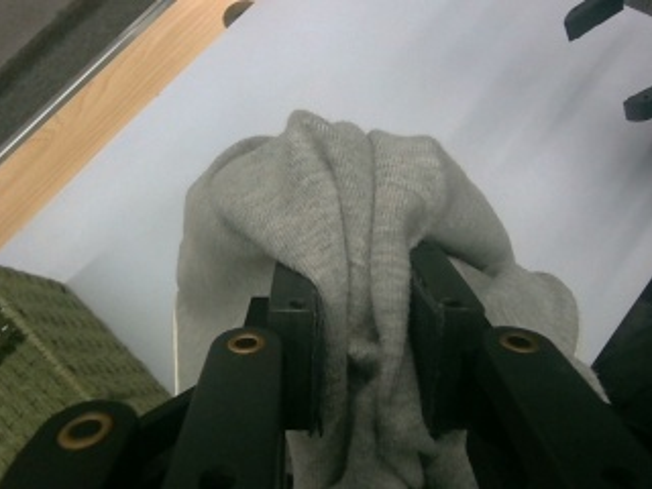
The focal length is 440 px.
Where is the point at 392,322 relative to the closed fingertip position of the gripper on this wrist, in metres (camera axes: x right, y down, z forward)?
(0.005, 0.009, -0.023)

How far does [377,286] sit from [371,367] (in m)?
0.02

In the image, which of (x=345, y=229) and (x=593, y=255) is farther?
(x=593, y=255)

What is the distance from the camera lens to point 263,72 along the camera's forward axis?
0.48 meters

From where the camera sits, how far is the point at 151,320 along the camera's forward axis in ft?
1.33

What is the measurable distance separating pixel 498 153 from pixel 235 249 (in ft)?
1.26

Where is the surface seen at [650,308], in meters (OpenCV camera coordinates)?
(0.320, 0.063, 0.439)

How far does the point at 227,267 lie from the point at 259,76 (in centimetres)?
39.9

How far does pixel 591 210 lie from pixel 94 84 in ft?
1.80

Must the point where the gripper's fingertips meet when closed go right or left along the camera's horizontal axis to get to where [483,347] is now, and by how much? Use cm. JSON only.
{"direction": "right", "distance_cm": 1.8}

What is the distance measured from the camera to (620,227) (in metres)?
0.41

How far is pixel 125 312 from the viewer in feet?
1.34

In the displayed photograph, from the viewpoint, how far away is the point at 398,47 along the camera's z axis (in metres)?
0.48

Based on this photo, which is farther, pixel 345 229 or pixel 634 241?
pixel 634 241

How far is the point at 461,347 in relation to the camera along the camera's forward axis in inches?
3.11

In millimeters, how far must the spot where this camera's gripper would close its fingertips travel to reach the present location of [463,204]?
37

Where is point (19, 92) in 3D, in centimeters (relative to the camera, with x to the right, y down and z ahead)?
(-87.6, -43.4, 122.8)

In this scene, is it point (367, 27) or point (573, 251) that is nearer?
point (573, 251)

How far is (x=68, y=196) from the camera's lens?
445 millimetres

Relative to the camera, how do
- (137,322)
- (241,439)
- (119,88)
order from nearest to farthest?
(241,439), (137,322), (119,88)

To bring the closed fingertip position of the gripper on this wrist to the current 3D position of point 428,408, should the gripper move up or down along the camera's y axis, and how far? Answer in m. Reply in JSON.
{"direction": "down", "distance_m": 0.025}

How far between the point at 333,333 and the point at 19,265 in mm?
455

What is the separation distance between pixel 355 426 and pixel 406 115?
40.8 centimetres

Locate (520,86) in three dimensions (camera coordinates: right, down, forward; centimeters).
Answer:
(20.1, -16.3, 45.7)

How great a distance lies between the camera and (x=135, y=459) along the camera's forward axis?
0.06m

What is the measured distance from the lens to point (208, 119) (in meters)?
0.46

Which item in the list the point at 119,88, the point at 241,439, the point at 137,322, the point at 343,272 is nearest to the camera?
the point at 241,439
